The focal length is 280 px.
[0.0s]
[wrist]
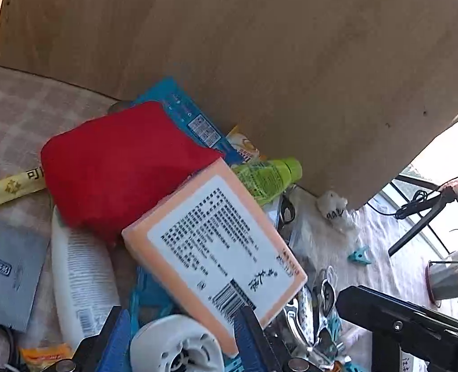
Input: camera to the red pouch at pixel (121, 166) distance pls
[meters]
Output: 0.177
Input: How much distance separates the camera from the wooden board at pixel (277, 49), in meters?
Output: 0.258
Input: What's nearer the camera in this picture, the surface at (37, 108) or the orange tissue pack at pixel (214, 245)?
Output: orange tissue pack at pixel (214, 245)
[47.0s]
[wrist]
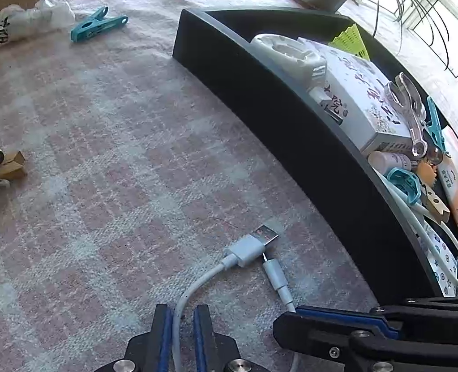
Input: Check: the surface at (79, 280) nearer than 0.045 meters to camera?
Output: No
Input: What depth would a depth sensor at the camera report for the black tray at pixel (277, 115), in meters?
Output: 0.170
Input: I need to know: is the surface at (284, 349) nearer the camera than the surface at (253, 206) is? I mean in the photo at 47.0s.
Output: Yes
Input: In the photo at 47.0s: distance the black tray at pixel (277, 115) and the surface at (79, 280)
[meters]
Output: 0.147
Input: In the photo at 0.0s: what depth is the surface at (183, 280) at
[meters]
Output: 0.155
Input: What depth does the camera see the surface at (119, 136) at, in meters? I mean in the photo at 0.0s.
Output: 0.193
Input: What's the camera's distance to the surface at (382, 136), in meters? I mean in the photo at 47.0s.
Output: 0.183
